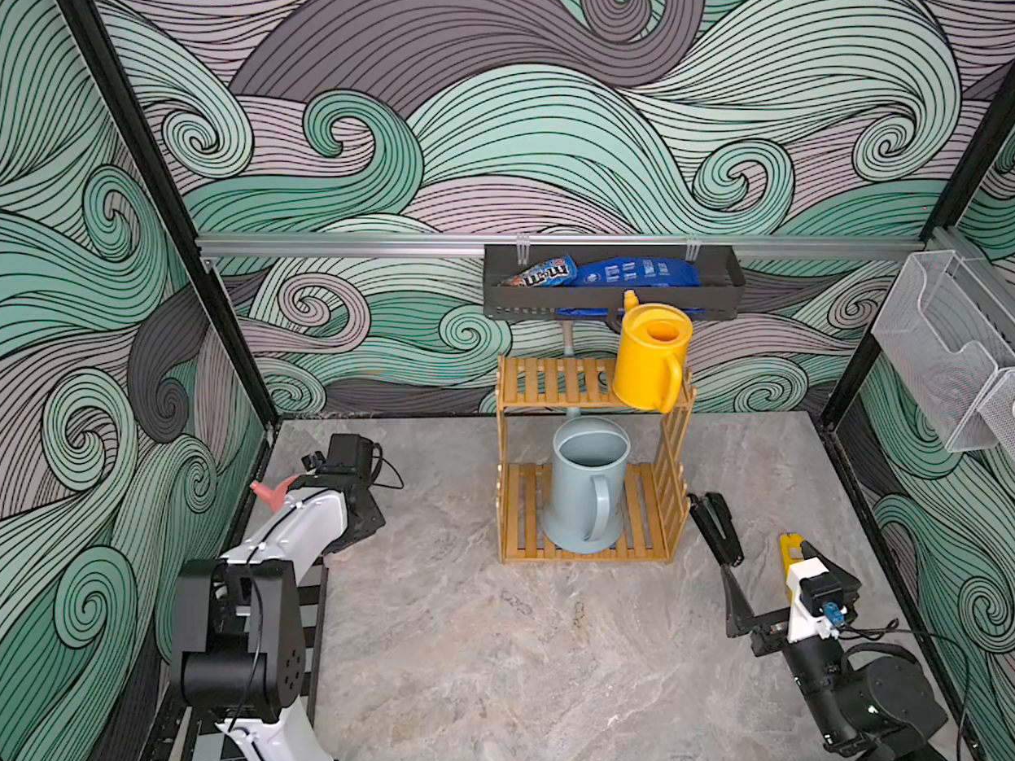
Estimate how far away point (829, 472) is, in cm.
115.0
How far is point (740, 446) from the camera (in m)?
1.19
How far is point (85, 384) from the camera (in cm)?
76.1
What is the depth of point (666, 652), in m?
0.91
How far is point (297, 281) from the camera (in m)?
1.04
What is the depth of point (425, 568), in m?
1.01
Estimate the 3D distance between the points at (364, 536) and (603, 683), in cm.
41.7
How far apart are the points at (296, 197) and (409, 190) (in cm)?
18.0
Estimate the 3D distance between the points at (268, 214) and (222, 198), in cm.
6.8
